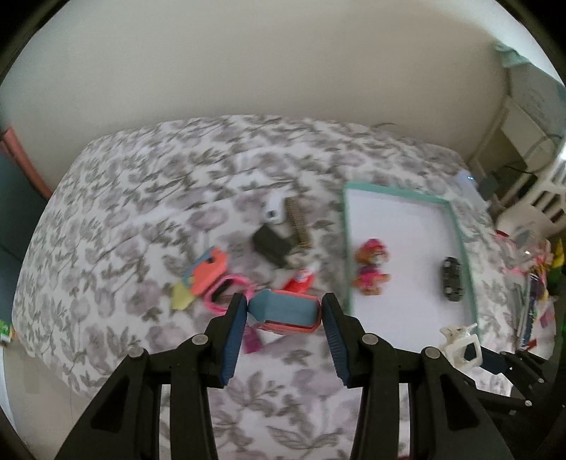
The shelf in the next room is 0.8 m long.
Is the teal-and-coral toy block located at (288, 310) at less than 200 mm from the camera? Return a boolean.
=> true
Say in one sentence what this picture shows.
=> A robot gripper holds a small teal and coral block over a flower-patterned table with a pile of small objects and a white tray on it.
I'm checking: the point at (363, 90) further than 200 mm from the camera? Return a boolean.
=> true
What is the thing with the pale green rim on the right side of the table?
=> A shallow white tray.
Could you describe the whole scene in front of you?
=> Your two dark gripper fingers are holding a teal and coral block above a table covered with a floral cloth. Beyond it is a pile of small colourful items, and to the right is a white tray with a pale green rim holding a pink toy and a dark object. Another robotic gripper holding something white is at the lower right, near some clutter along the edge.
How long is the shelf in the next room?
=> The shelf in the next room is 0.8 m long.
